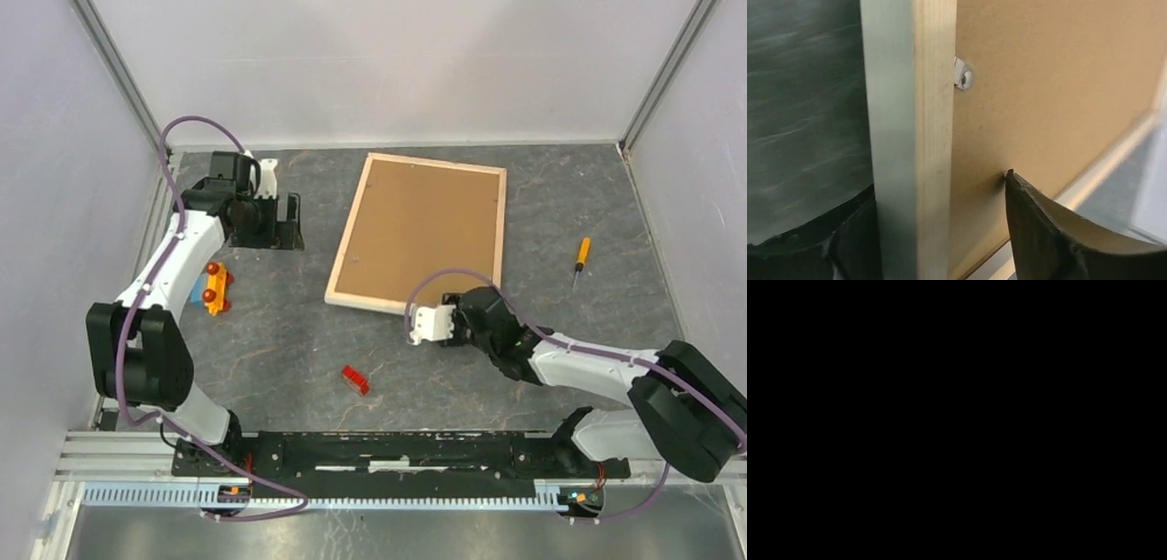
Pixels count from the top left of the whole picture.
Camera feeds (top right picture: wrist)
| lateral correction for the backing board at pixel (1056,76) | right |
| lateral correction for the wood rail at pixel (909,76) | left |
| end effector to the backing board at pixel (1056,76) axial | 60 mm |
